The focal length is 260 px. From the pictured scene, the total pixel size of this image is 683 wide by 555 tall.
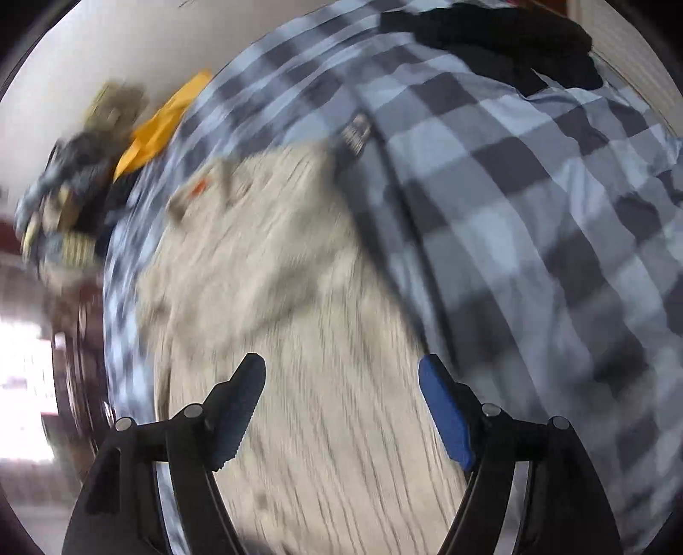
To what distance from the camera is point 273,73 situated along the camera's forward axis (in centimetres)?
45.7

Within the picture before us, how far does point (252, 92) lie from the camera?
1.567ft

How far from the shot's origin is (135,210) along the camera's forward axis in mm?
643
